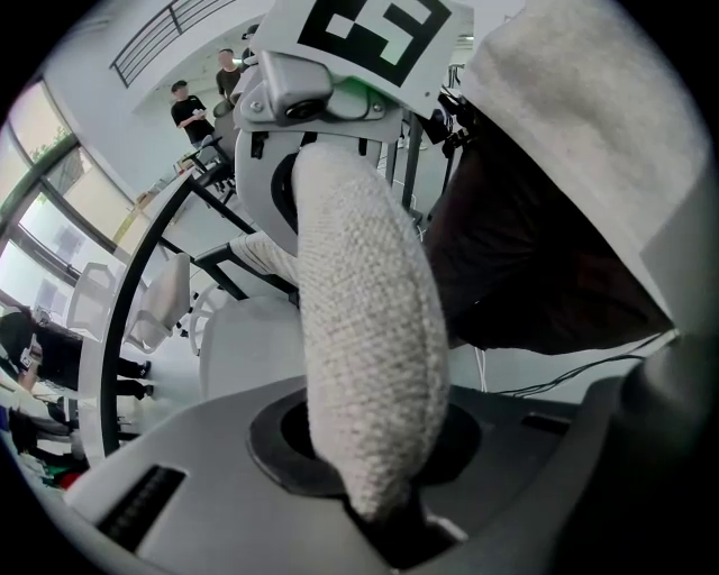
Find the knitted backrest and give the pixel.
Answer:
(370,361)

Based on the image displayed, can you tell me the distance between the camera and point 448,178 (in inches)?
38.21

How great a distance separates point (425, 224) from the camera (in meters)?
1.070

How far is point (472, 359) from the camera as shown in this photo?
0.728 meters
